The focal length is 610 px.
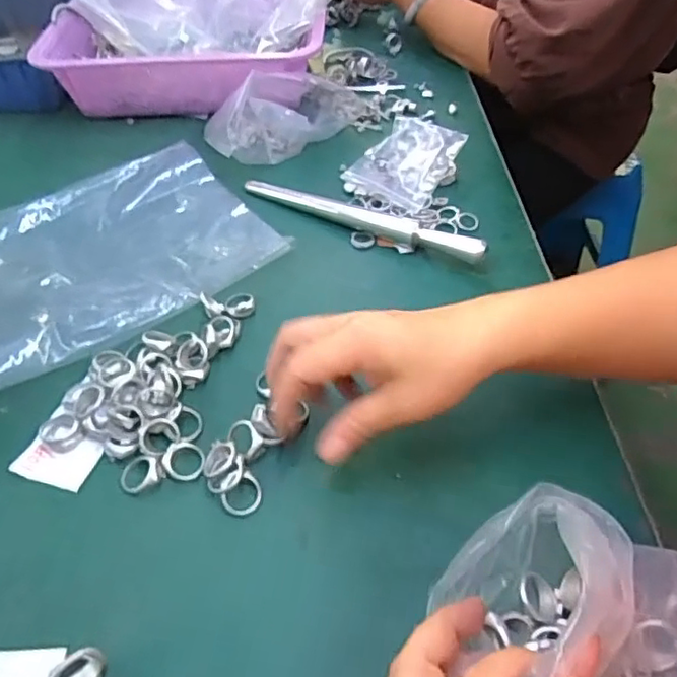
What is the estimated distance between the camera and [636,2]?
629 millimetres

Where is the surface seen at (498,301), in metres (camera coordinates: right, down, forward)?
(0.093, -0.022, 0.345)

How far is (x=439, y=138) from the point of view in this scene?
1.922 ft

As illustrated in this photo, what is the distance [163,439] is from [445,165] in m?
0.35

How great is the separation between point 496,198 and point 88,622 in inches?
17.54

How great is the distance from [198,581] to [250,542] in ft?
0.11

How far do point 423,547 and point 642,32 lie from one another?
68.4cm

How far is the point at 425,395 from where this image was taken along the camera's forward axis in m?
0.33

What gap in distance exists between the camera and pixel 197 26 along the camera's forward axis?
70.0 centimetres

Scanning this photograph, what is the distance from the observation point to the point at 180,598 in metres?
0.35

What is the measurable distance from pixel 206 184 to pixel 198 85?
0.412ft

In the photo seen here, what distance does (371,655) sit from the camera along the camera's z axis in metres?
0.33

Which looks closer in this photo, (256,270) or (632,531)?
(632,531)

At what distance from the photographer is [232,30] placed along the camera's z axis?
28.00 inches

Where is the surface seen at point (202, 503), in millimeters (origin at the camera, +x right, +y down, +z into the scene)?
(-80, 96, 381)

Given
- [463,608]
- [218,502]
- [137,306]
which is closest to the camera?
[463,608]

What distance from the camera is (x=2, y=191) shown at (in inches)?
23.81

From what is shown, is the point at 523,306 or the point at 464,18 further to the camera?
the point at 464,18

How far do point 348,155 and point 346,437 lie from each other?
1.196 feet

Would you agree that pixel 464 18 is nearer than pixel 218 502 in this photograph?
No

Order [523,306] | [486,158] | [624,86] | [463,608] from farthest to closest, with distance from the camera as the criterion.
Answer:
1. [624,86]
2. [486,158]
3. [523,306]
4. [463,608]

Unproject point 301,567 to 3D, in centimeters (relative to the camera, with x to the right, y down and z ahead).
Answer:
(-1.9, 12.5, 35.6)

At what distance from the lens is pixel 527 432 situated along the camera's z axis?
39.9cm
